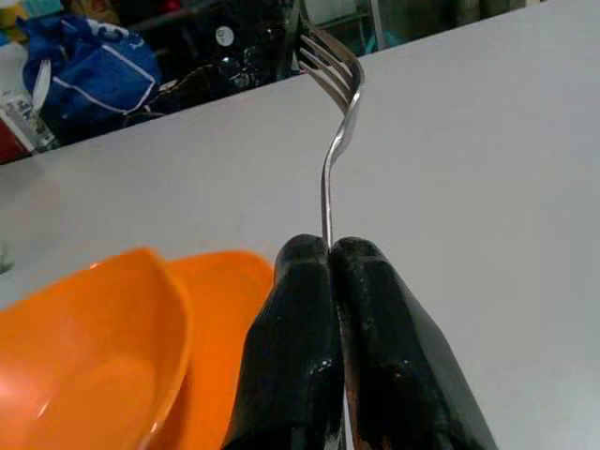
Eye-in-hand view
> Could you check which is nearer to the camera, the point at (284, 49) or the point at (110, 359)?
The point at (110, 359)
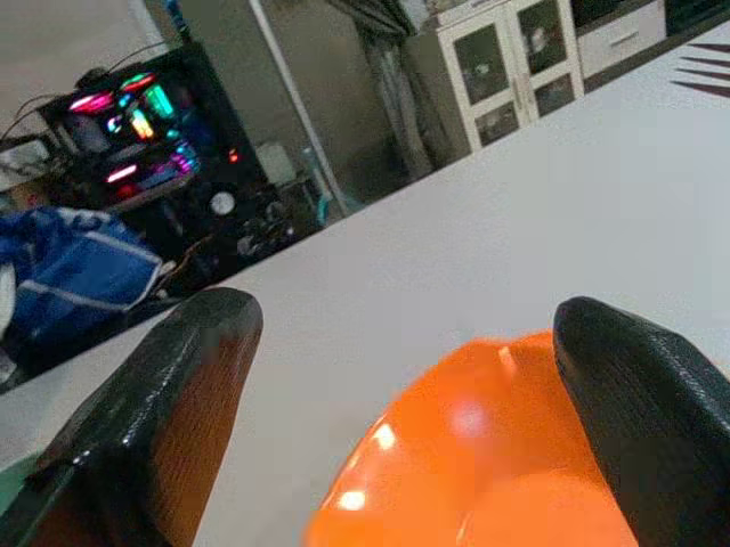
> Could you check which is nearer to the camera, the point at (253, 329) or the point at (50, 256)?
The point at (253, 329)
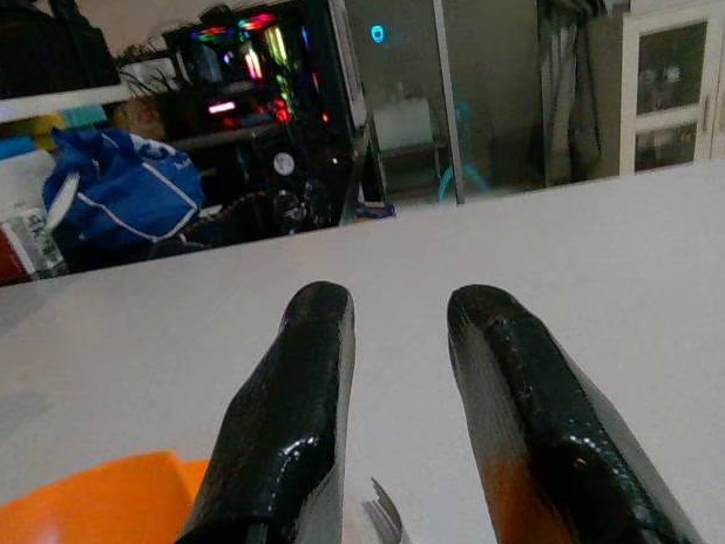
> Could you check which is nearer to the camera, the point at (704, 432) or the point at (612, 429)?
The point at (612, 429)
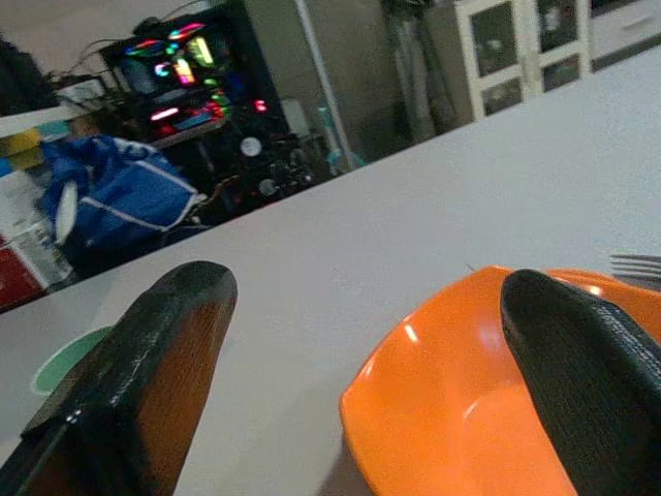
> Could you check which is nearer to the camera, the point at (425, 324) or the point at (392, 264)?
The point at (425, 324)
